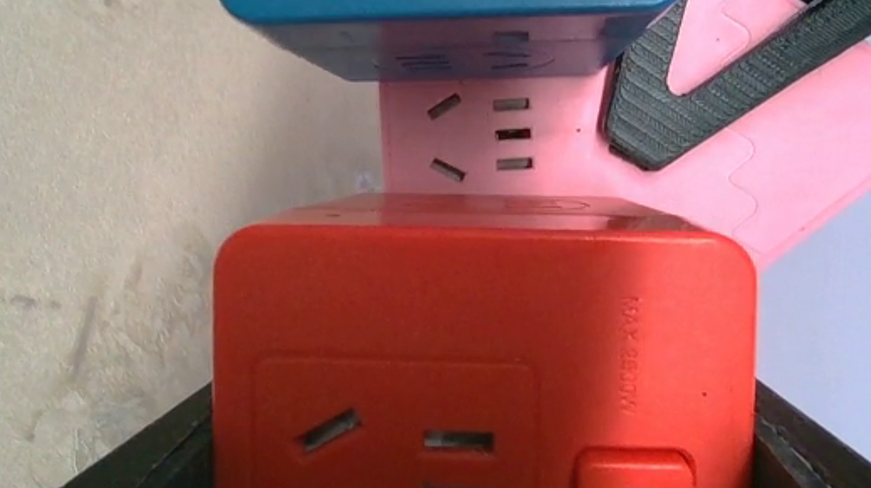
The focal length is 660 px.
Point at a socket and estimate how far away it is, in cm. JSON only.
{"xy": [532, 413], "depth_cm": 6.7}
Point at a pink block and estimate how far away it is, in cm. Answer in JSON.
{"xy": [764, 185], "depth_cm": 13.6}
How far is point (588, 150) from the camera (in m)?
0.138
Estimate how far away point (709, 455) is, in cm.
6.7
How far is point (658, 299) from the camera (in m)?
0.067
